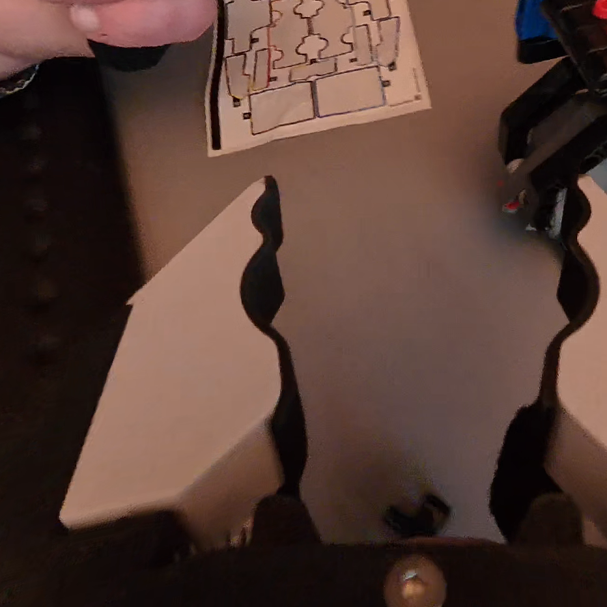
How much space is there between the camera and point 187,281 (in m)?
0.100

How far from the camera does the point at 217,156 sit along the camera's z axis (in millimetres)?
252

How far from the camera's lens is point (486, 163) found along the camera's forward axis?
20.1 cm

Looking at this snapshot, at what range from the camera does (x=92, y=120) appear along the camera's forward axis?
0.267 meters

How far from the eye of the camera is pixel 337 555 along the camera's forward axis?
5.7 centimetres

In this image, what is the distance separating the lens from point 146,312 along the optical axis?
95 mm

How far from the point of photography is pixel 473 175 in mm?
201

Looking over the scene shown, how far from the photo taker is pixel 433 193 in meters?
0.205

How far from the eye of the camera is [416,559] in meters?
0.055
